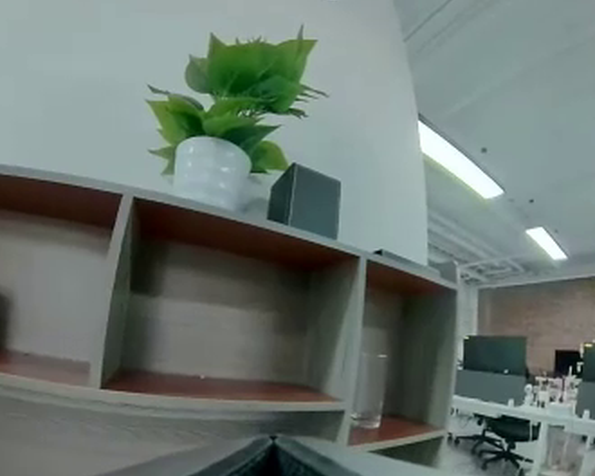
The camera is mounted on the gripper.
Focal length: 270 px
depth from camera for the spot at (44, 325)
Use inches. About 11 in
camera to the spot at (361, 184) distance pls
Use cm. About 62 cm
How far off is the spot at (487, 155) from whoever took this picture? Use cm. About 229 cm
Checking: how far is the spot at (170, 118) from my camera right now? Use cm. About 37 cm
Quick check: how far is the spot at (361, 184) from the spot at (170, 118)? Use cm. About 41 cm
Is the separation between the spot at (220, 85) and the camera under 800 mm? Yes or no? Yes
